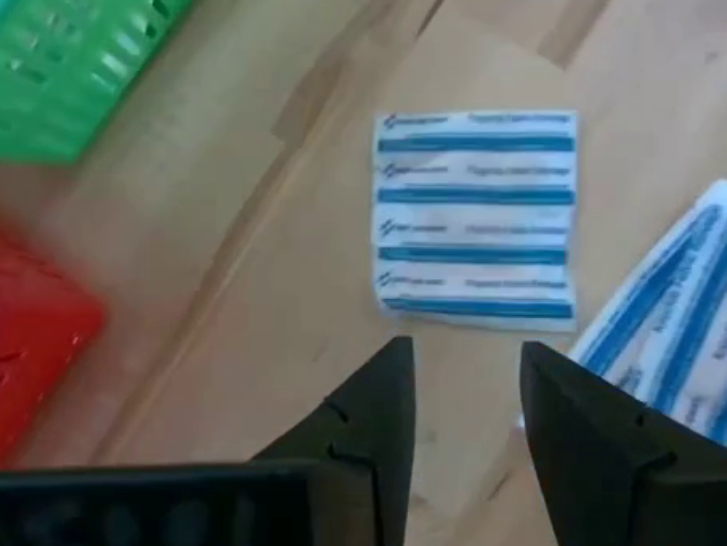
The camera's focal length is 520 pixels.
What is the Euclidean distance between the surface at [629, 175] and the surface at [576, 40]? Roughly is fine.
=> 2 inches
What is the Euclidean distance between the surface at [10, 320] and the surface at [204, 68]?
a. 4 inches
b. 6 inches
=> a. 4 inches
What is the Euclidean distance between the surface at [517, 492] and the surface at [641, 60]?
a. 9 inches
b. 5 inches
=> b. 5 inches
